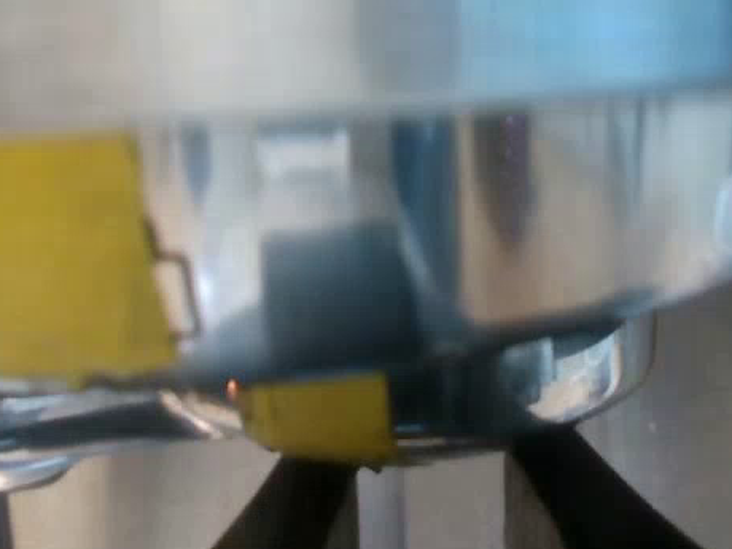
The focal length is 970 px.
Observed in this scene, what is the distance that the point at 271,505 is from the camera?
8.6cm

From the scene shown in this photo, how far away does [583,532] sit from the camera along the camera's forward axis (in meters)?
0.078

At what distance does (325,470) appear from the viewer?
92mm

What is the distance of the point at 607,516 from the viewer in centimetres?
8.0

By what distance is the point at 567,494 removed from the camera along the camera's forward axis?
0.277ft
